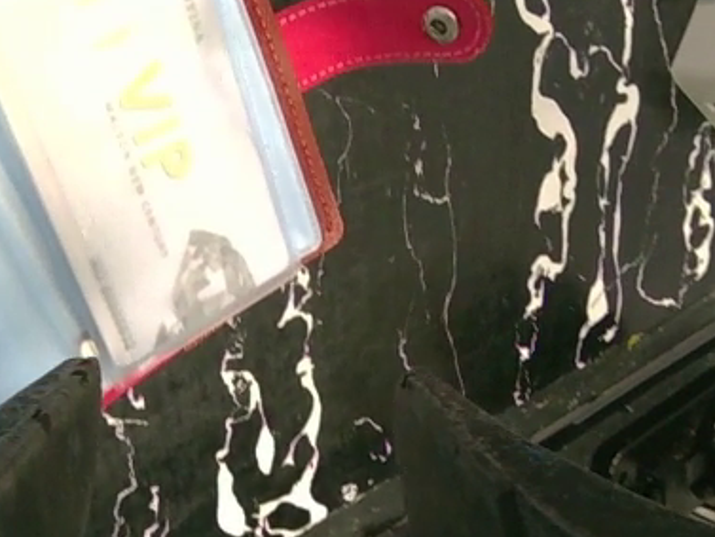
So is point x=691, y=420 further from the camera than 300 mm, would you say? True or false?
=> True
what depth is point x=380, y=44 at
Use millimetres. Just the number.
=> 213
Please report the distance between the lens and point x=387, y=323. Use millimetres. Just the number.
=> 262
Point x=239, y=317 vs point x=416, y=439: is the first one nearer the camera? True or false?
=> False
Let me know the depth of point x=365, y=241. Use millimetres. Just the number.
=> 246
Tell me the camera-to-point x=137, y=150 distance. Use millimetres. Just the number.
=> 180
